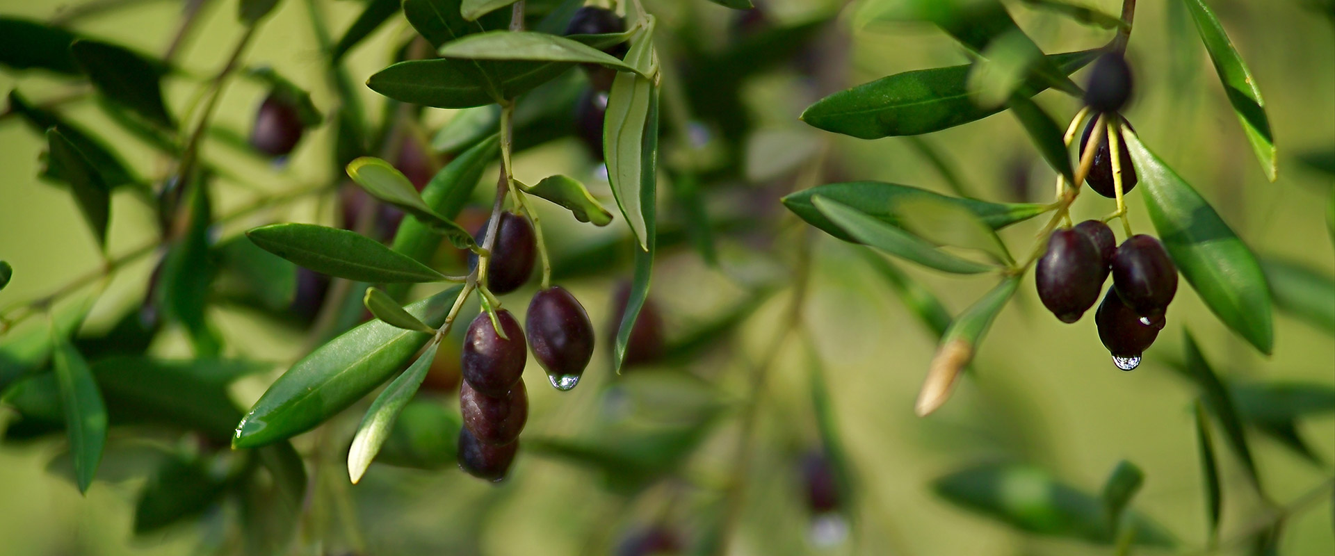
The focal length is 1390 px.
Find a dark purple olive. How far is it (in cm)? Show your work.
Position in the image: (560, 335)
Edges: (549, 288), (570, 387)
Size in pixels = √((570 − 549)² + (387 − 288)²) = 101 px
Physical size ≈ 2.0 cm
Depth = focal length × physical size / size in pixels = 1390 × 2.0 / 101 = 27.5 cm
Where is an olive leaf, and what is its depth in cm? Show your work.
Position in the image: (336, 375)
Edges: (233, 444), (459, 290)
Size in pixels = √((459 − 233)² + (444 − 290)²) = 273 px
Physical size ≈ 5.6 cm
Depth = focal length × physical size / size in pixels = 1390 × 5.6 / 273 = 28.5 cm
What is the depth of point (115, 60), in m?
0.358
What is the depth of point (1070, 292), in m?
0.247
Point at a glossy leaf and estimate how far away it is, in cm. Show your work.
Position in the image: (916, 101)
Edges: (804, 120), (1098, 53)
Size in pixels = √((1098 − 804)² + (120 − 53)²) = 302 px
Physical size ≈ 5.9 cm
Depth = focal length × physical size / size in pixels = 1390 × 5.9 / 302 = 27.2 cm
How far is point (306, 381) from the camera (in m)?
0.281
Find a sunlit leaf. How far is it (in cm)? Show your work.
Position in the image: (1204, 249)
Edges: (1124, 127), (1271, 345)
Size in pixels = √((1271 − 1124)² + (345 − 127)²) = 263 px
Physical size ≈ 5.0 cm
Depth = focal length × physical size / size in pixels = 1390 × 5.0 / 263 = 26.4 cm
